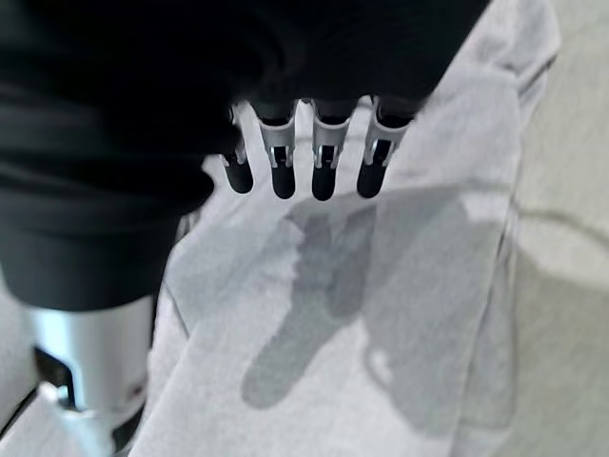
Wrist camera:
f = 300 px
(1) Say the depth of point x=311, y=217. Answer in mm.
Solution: Its depth is about 240 millimeters.
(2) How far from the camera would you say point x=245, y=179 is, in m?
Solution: It's about 0.171 meters away.
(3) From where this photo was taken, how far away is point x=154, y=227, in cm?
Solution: 6.3 centimeters from the camera.
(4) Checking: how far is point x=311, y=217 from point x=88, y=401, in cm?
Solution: Estimated: 18.9 centimeters.
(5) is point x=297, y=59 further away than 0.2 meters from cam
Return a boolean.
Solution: false
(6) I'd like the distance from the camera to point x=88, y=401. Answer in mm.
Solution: The depth is 73 millimeters.
